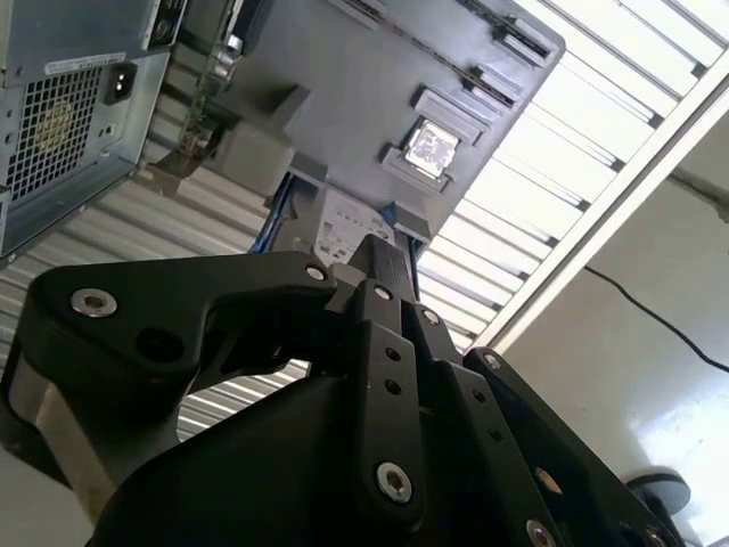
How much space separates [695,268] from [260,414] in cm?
121.2

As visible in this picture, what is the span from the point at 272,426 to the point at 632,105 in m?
0.372

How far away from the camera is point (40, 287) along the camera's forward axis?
68mm

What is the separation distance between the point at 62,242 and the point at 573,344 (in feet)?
4.666

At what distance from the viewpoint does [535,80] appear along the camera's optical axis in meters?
0.317

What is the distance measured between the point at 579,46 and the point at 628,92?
54 millimetres

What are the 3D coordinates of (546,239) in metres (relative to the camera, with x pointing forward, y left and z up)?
(0.395, -0.160, 0.029)

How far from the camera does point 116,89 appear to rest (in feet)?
0.947

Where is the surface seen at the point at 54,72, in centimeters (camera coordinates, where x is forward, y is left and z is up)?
(19.4, 13.4, 8.7)

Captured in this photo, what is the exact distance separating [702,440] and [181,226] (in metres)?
2.069

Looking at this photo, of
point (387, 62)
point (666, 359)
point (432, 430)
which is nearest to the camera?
point (432, 430)

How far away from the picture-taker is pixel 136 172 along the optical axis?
0.356m

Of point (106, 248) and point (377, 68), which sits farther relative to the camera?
point (106, 248)

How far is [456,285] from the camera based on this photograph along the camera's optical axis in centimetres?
41.9

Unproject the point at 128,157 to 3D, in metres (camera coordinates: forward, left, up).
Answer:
(0.345, 0.182, 0.089)

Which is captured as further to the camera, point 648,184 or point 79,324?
point 648,184

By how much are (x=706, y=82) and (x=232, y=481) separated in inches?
16.22

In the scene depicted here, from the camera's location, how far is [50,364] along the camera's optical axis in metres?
0.067

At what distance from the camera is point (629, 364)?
1.479 m

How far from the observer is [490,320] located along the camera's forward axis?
0.440m

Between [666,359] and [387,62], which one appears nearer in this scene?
[387,62]

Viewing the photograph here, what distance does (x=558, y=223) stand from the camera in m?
0.384

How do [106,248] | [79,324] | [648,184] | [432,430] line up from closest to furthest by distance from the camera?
[79,324] → [432,430] → [648,184] → [106,248]
